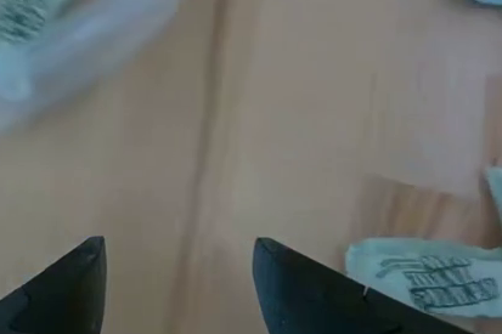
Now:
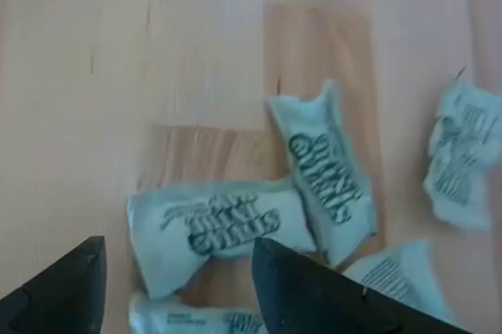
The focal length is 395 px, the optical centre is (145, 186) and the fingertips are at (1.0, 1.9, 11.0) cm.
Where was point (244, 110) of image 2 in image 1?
[459, 177]
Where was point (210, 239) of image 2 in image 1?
[430, 296]
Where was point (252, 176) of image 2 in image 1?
[463, 241]
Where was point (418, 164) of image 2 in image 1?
out of view
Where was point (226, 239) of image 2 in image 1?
[444, 298]
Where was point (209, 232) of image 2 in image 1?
[428, 289]
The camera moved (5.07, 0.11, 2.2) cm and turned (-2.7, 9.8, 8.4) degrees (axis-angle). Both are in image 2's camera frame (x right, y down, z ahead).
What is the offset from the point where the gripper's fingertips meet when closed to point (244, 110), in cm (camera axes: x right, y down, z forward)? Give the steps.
In image 1: (459, 177)
Lens distortion: small
Corrected for the turn = (459, 177) rotated by (2.7, -9.8, -8.4) degrees = (357, 124)
Disparity in x = 357 − 244 = 113 px
Pixels from centre = 357 − 145 = 212 px
Depth = (focal length × move right − pixels from centre × move ahead) ÷ disparity = (395 × 5.07 − 212 × 2.2) ÷ 113 = (2002.65 − 466.4) ÷ 113 = 1536.25 ÷ 113 = 13.6 cm
Right of the camera = (x − centre x) × depth ÷ focal length = (244 − 145) × 13.6 ÷ 395 = 3.4 cm
Down from the camera = (y − centre y) × depth ÷ focal length = (110 − 186) × 13.6 ÷ 395 = -2.6 cm
From the fingertips = (right, down, depth) − fingertips = (3.4, -2.6, 13.6) − (1.0, 1.9, 11.0) = (2.4, -4.5, 2.6) cm
Between the fingers? no
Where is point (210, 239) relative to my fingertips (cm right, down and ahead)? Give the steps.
In image 1: (430, 296)
Lens distortion: small
Corrected for the turn = (430, 296) rotated by (2.7, -9.8, -8.4) degrees = (346, 233)
Disparity in x = 346 − 210 = 136 px
Pixels from centre = 346 − 145 = 201 px
Depth = (focal length × move right − pixels from centre × move ahead) ÷ disparity = (395 × 5.07 − 201 × 2.2) ÷ 136 = (2002.65 − 442.2) ÷ 136 = 1560.45 ÷ 136 = 11.5 cm
Right of the camera = (x − centre x) × depth ÷ focal length = (210 − 145) × 11.5 ÷ 395 = 1.9 cm
Down from the camera = (y − centre y) × depth ÷ focal length = (239 − 186) × 11.5 ÷ 395 = 1.5 cm
From the fingertips = (right, down, depth) − fingertips = (1.9, 1.5, 11.5) − (1.0, 1.9, 11.0) = (0.9, -0.4, 0.5) cm
Between the fingers? maybe
